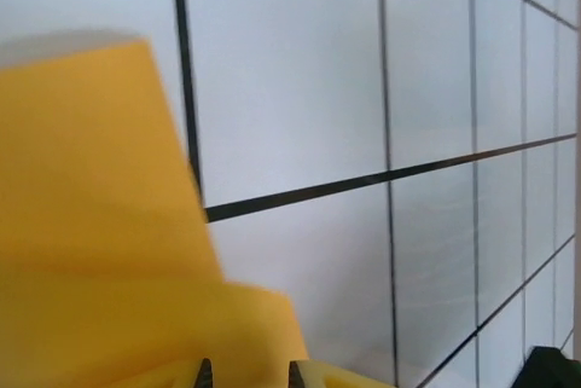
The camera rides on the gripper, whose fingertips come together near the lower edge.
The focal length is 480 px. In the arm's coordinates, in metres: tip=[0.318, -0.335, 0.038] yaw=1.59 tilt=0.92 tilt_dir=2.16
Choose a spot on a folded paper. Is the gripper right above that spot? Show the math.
Folded paper: at (41, 216)
Where the gripper would land: (168, 352)
Gap right in the image ≈ -0.028 m
Gap up in the image ≈ 0.033 m
Image right, in the arm's axes = (cos(yaw), sin(yaw)) = (cos(1.59), sin(1.59)) = (-0.019, 1.000)
Image up, in the arm's axes = (-sin(yaw), cos(yaw)) = (-1.000, -0.019)
Move = gap right × image right + gap up × image up = -0.028 × (-0.019, 1.000) + 0.033 × (-1.000, -0.019) = (-0.032, -0.029) m
Target = tip + move = (0.318, -0.335) + (-0.032, -0.029) = (0.286, -0.364) m
Length of the move = √((-0.032)² + (-0.029)²) = 0.043 m
Lined up (within 0.02 m)? 0.043 ≥ 0.02, so no
